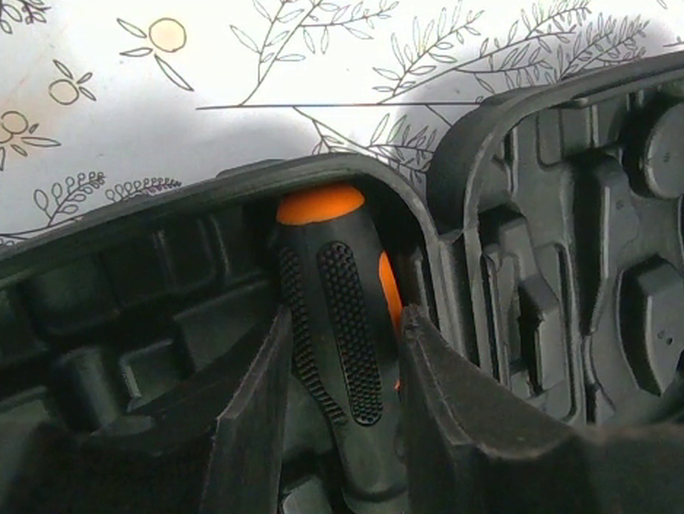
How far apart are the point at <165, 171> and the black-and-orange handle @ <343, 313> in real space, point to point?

0.057 meters

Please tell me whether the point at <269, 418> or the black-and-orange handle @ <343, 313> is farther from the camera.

The black-and-orange handle @ <343, 313>

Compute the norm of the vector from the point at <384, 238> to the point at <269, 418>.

0.068 meters

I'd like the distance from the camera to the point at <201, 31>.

0.139 meters

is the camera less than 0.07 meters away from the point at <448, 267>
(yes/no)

No

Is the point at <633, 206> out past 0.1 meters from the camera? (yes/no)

Yes

